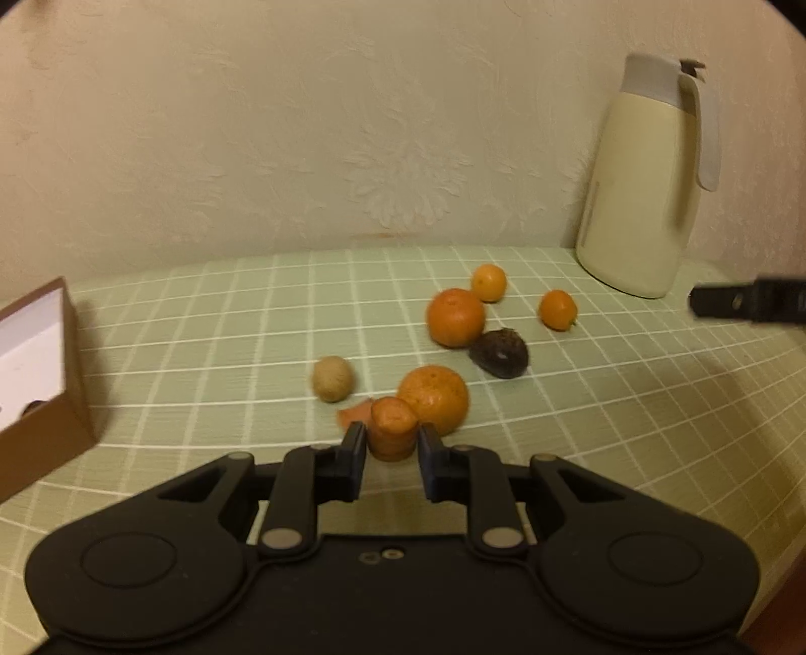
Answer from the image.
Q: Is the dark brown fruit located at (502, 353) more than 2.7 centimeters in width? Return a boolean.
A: true
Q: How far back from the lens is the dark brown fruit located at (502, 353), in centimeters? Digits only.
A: 23.6
